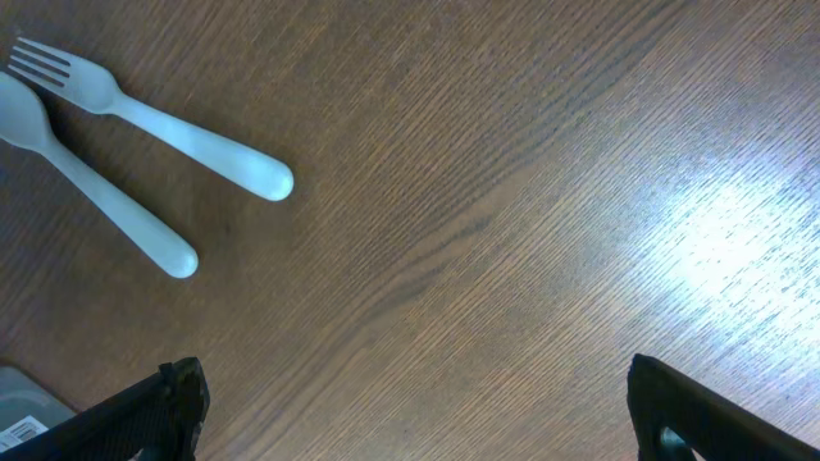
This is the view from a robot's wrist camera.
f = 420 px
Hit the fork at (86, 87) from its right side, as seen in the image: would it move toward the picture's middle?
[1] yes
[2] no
2
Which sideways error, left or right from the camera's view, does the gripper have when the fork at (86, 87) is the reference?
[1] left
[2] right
2
